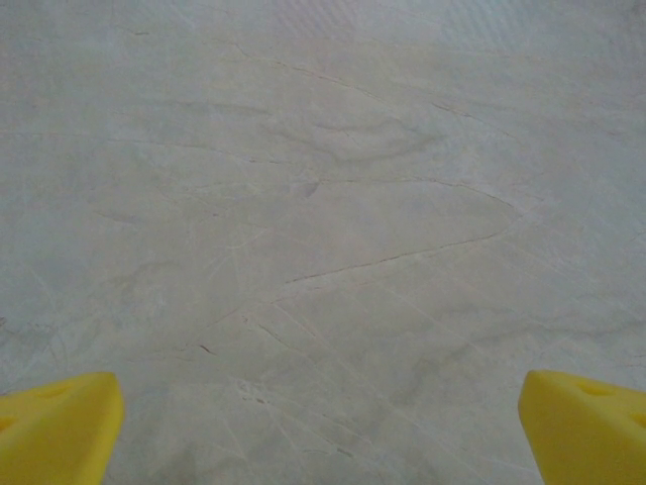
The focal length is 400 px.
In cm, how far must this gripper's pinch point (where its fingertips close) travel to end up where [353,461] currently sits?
4.9

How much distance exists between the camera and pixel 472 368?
14.6 centimetres

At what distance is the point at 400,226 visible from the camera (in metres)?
0.182

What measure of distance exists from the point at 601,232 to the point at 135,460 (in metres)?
0.216

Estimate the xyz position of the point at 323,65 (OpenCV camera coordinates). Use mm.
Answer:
(4, -116, 257)

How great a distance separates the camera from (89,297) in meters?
0.153

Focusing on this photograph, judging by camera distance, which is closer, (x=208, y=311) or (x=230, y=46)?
(x=208, y=311)

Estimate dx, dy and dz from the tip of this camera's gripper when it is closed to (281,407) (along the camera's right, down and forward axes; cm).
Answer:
(-1.3, 2.0, 4.1)

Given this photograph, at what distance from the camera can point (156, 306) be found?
0.152 m

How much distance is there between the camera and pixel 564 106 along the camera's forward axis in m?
0.246

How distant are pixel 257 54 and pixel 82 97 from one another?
110mm

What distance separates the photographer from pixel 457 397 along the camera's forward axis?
139mm

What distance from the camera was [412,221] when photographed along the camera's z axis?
18.5 cm

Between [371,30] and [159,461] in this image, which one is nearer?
[159,461]

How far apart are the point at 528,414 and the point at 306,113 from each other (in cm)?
18.5

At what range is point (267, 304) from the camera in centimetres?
15.6

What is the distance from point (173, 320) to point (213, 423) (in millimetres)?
41

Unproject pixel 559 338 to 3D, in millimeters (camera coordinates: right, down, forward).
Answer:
(95, 37, 155)

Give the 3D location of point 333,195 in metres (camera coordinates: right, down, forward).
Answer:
(0.008, -0.023, 0.191)

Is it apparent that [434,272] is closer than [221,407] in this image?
No

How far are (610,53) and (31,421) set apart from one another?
38.6 cm

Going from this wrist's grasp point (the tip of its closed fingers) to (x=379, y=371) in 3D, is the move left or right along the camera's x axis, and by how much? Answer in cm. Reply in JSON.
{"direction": "right", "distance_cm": 2.2}

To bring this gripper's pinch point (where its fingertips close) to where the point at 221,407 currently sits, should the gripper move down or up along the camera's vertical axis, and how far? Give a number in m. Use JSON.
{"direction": "down", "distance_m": 0.020}

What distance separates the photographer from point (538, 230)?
186 millimetres

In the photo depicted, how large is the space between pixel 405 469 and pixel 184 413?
0.243 feet

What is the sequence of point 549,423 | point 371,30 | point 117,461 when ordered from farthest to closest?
point 371,30 → point 117,461 → point 549,423

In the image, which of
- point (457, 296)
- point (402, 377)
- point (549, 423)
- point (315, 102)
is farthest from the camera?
point (315, 102)
